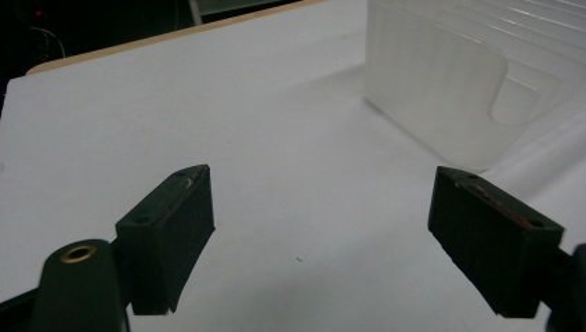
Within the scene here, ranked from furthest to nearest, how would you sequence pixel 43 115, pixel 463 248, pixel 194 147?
pixel 43 115 → pixel 194 147 → pixel 463 248

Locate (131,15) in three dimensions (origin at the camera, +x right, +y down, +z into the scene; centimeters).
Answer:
(-75.0, -69.9, 138.3)

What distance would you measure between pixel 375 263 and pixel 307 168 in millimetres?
87

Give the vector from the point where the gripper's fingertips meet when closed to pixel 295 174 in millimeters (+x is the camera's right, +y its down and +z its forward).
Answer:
(-8, -1, 113)

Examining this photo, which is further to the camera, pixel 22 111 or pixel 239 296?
pixel 22 111

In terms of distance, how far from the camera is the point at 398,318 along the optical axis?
0.509 feet

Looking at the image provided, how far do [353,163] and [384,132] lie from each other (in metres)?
0.048

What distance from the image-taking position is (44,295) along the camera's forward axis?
0.164 feet

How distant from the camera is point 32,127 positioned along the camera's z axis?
0.277 meters

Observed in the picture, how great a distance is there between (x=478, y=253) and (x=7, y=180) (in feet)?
1.029

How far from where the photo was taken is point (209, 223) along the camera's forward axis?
0.301 feet

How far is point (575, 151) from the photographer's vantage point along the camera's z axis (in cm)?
23.1

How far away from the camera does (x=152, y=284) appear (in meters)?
0.065

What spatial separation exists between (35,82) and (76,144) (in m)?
0.147

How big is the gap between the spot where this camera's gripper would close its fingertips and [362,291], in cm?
8.5

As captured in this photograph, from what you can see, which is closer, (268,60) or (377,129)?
(377,129)

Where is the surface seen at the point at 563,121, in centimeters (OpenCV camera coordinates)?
(22.2, -3.7, 24.5)

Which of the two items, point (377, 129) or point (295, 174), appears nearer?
point (295, 174)

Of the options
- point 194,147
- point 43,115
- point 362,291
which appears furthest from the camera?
point 43,115

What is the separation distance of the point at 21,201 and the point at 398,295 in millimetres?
267

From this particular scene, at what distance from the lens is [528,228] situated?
63 millimetres

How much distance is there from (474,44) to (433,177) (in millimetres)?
93

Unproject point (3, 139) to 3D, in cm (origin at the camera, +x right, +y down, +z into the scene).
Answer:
(-26.1, -2.5, 26.9)

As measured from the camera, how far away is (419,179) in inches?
8.62

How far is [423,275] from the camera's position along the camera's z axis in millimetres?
170

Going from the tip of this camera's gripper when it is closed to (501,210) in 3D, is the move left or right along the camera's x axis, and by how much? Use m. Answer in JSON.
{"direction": "right", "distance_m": 0.040}

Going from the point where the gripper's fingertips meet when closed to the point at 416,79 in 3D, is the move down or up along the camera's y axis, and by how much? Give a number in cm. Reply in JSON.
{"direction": "up", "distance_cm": 7.0}
